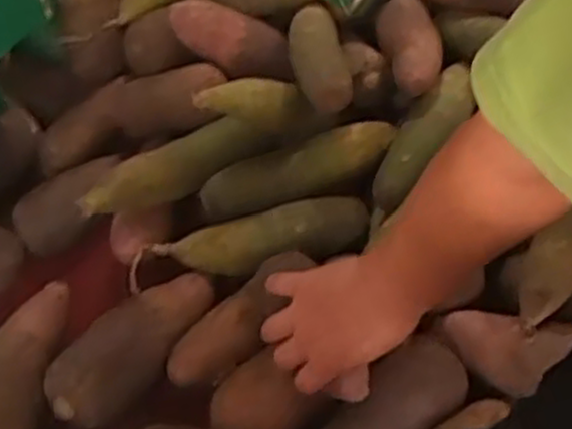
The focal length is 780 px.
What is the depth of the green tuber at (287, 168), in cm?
79.9
